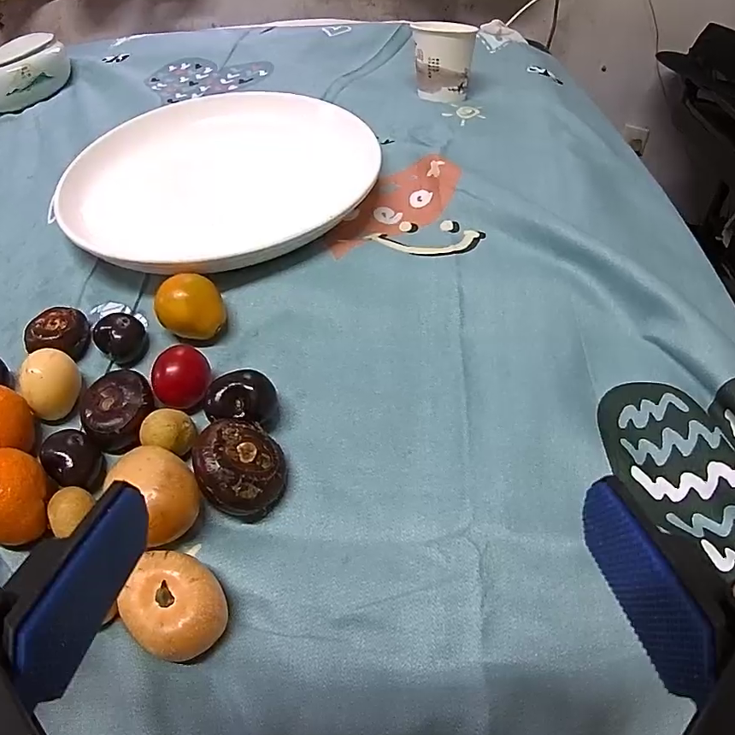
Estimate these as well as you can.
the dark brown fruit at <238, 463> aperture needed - 44 mm.
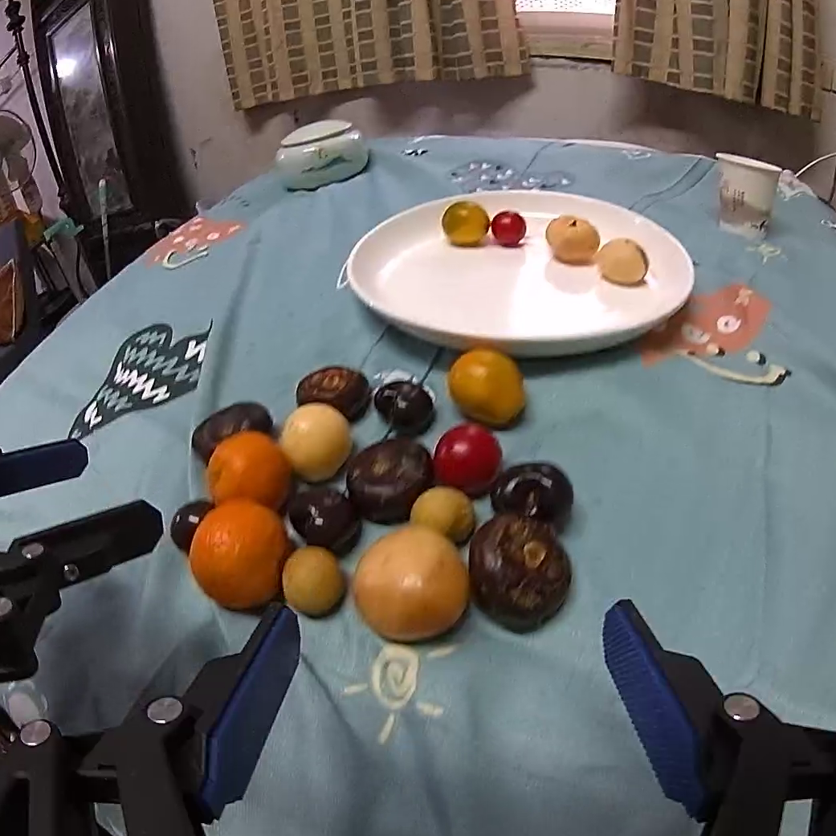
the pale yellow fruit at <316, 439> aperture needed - 35 mm.
